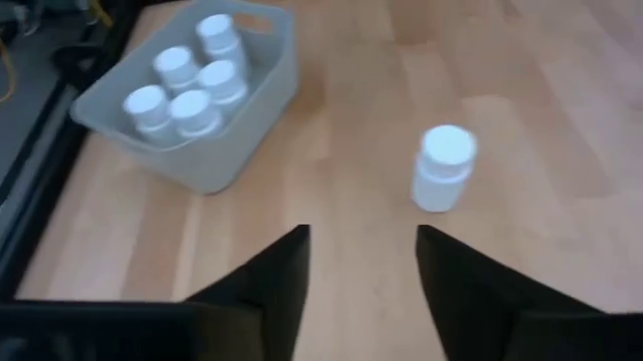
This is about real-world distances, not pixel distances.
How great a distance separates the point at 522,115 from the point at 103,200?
42.7 cm

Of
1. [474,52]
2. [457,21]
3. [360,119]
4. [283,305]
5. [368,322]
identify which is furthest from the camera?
[457,21]

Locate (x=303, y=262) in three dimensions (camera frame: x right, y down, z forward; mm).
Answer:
(-6, 22, 90)

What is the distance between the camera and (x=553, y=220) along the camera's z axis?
0.852 feet

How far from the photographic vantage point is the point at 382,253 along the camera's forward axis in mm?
263

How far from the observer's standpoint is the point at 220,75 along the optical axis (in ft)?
0.97

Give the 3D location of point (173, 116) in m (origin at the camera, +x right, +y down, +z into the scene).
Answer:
(-0.129, -0.058, 0.277)

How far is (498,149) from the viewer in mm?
302

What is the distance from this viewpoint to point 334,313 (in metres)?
0.24

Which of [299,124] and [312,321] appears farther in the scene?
[299,124]

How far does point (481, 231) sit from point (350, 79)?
8.64 inches

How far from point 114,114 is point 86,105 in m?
0.03

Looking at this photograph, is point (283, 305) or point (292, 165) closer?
point (283, 305)

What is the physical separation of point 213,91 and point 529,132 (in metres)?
0.30

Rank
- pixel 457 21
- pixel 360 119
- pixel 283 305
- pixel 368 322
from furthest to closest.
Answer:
pixel 457 21 → pixel 360 119 → pixel 368 322 → pixel 283 305

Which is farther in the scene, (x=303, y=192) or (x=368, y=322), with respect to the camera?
(x=303, y=192)

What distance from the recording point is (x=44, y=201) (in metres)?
0.32

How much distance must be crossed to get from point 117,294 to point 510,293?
30.4 centimetres

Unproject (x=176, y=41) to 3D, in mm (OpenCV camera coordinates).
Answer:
(-162, -156, 354)

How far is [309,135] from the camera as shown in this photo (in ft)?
1.11

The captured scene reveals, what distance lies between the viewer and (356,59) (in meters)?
0.40

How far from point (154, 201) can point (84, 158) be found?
0.12 meters

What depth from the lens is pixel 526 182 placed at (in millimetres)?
281
